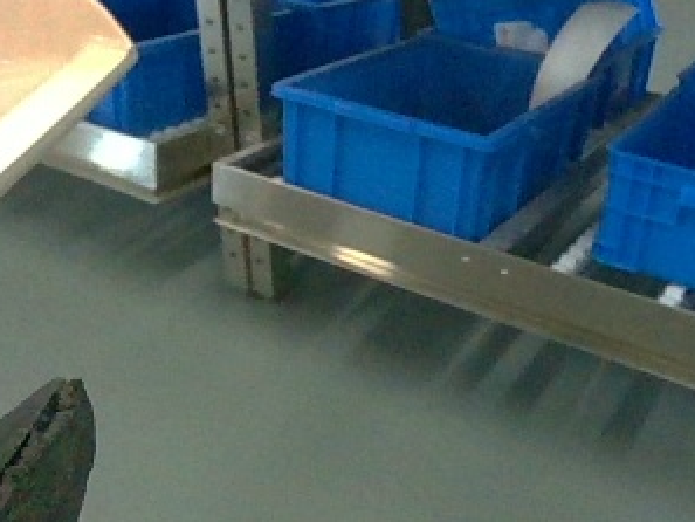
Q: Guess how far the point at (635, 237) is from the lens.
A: 118.7 centimeters
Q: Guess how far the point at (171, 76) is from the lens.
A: 159.0 centimeters
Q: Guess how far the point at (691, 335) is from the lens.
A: 110.9 centimeters
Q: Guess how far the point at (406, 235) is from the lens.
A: 128.4 centimeters
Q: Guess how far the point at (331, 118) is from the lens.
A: 130.8 centimeters
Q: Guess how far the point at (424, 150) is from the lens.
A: 123.6 centimeters
